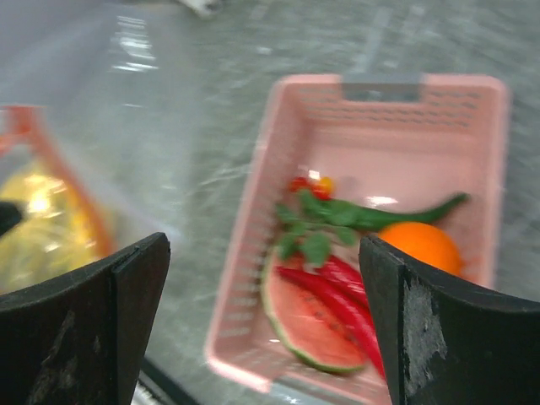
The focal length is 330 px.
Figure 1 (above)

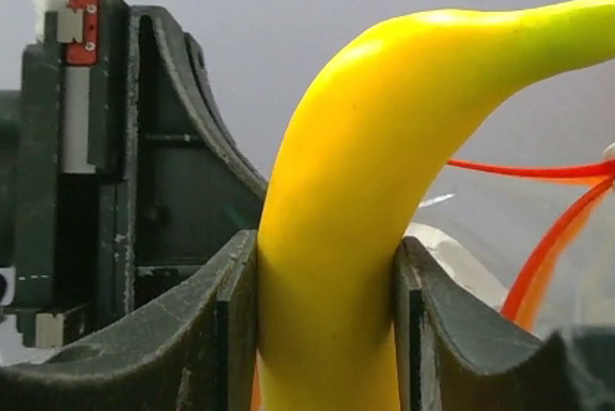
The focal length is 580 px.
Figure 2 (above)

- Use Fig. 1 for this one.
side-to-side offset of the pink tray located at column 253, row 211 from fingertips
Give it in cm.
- 2.0 centimetres to the left
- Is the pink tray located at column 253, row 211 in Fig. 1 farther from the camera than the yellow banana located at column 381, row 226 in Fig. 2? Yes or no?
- yes
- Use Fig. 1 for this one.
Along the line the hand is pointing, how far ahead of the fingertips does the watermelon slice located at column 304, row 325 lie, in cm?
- around 2.8 centimetres
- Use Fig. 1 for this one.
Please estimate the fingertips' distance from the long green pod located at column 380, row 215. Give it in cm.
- around 20.6 centimetres
